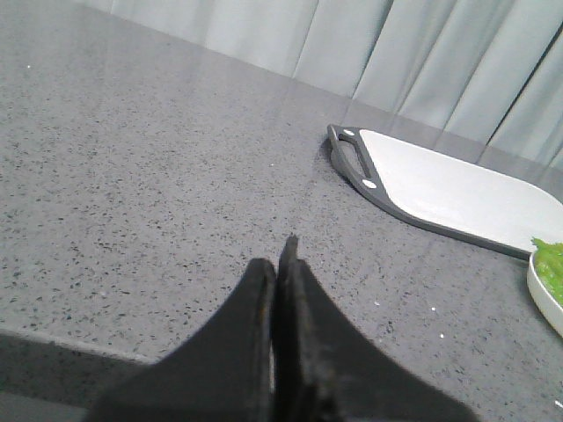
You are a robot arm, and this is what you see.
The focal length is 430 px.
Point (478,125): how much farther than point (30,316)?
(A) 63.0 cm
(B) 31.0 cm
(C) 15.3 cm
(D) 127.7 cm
(A) 63.0 cm
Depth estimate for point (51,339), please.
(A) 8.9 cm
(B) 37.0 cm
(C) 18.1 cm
(C) 18.1 cm
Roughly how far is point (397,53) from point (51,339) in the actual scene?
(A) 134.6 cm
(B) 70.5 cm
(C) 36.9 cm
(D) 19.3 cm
(B) 70.5 cm
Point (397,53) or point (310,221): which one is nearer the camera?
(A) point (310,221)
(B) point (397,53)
(A) point (310,221)
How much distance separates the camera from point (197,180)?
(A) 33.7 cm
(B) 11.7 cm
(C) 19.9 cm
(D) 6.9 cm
(A) 33.7 cm
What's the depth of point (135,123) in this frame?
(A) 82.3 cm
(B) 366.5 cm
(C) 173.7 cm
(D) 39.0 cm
(D) 39.0 cm
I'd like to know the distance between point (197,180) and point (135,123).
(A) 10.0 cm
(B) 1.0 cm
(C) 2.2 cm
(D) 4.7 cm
(A) 10.0 cm
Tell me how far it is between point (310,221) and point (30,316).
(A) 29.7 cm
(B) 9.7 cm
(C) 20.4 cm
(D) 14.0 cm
(C) 20.4 cm
